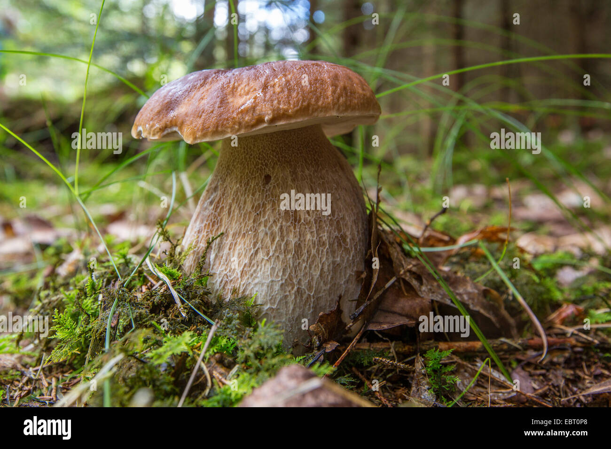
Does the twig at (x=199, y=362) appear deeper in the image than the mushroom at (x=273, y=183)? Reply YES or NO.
NO.
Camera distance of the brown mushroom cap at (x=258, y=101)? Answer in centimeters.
19 centimeters.
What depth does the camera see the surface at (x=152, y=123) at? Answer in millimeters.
211 millimeters.
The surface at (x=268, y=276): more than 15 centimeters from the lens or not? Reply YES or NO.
YES.
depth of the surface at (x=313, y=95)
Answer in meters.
0.20 meters.
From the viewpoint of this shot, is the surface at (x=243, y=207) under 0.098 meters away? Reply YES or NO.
NO.
